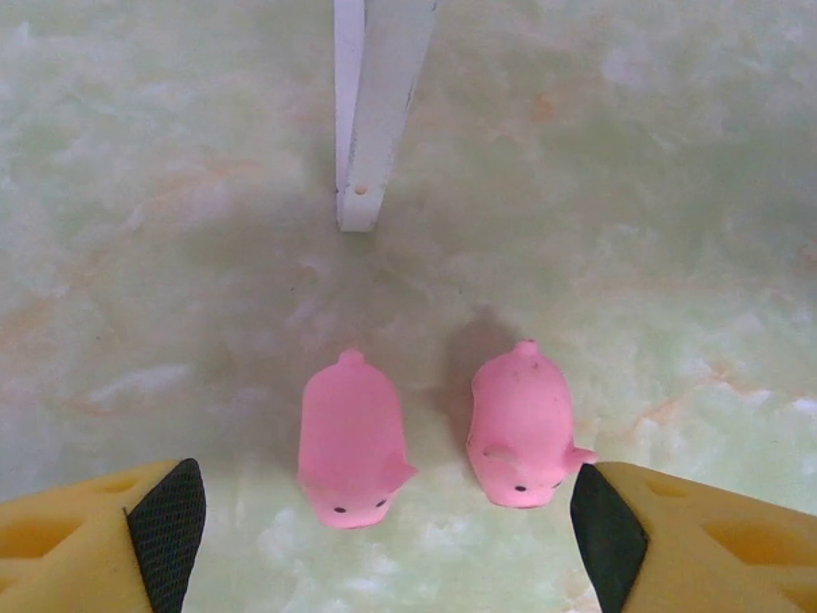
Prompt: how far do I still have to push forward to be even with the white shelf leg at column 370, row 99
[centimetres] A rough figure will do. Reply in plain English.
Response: 5 centimetres more.

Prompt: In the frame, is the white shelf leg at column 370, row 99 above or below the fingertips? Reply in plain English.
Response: The white shelf leg at column 370, row 99 appears above the fingertips in the frame.

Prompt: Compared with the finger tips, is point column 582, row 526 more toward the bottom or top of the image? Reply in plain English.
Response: Point column 582, row 526 is nearer the bottom of the image than the finger tips.

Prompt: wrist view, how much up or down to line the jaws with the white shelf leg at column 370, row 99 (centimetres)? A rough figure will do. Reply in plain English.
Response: 5 centimetres up.

